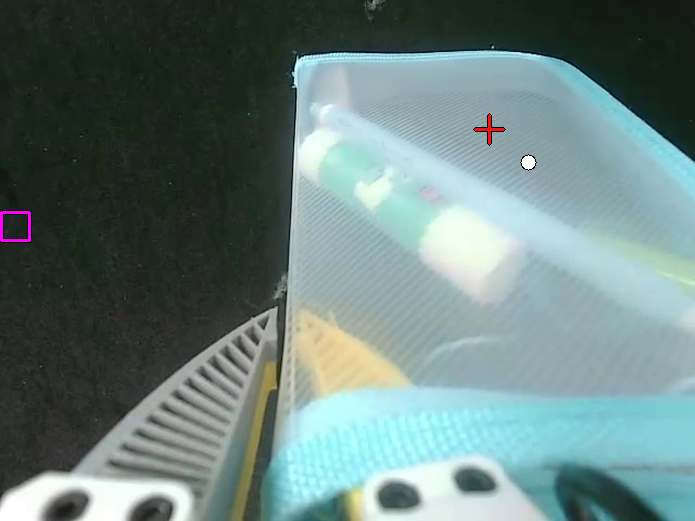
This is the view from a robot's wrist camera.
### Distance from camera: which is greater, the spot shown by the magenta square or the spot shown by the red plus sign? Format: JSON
{"answer": "spot shown by the magenta square"}

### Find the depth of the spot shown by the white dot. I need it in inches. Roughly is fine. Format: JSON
{"answer_in": 8}

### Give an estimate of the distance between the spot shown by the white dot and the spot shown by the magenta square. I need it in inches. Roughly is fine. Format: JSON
{"answer_in": 10}

